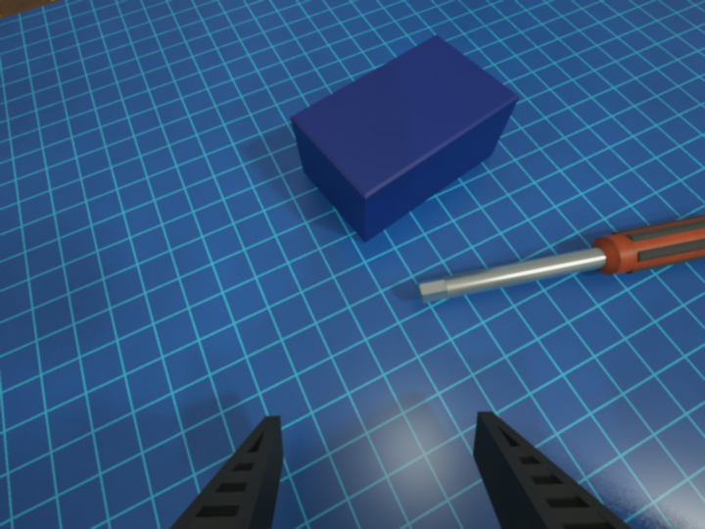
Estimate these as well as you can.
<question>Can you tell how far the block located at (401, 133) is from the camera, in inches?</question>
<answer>5.4 inches</answer>
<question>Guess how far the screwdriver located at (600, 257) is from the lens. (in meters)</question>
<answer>0.139 meters</answer>
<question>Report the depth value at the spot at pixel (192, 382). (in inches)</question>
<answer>5.4 inches</answer>
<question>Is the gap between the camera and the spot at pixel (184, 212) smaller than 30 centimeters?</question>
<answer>yep</answer>
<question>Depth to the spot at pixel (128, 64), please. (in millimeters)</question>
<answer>211 millimeters</answer>
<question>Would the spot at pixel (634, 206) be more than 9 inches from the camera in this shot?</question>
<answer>nope</answer>
